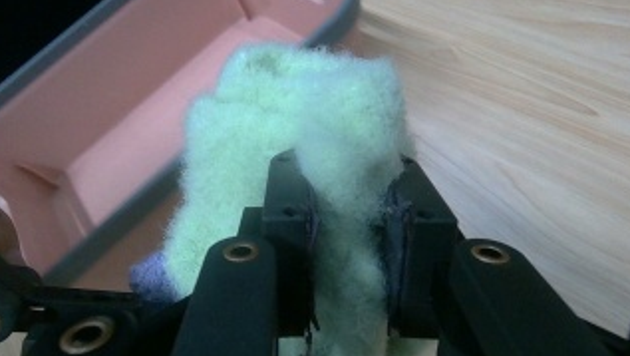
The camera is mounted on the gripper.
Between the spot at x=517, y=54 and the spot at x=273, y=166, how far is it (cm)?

About 26 centimetres apart.

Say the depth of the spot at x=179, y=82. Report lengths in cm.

38 centimetres.

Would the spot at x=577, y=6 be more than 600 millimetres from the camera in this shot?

no

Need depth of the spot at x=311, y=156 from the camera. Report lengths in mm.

Somewhere near 85 millimetres.

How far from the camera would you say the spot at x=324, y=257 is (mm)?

It's about 85 millimetres away.

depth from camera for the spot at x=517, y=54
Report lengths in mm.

I'd say 289 millimetres.

